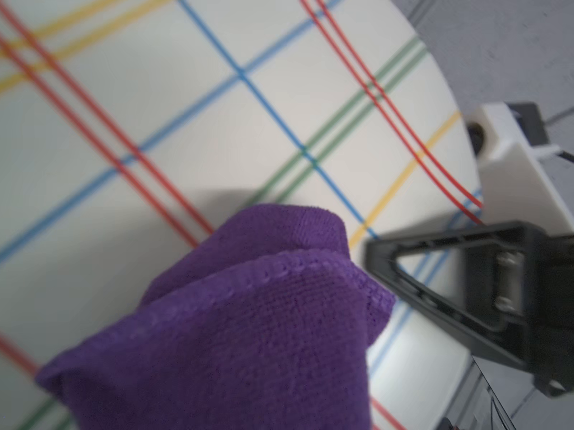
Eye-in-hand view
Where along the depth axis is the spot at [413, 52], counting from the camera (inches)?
5.3
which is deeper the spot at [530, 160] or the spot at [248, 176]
spot at [530, 160]
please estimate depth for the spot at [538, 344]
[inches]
3.9
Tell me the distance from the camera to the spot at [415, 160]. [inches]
5.0
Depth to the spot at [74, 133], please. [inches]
3.0
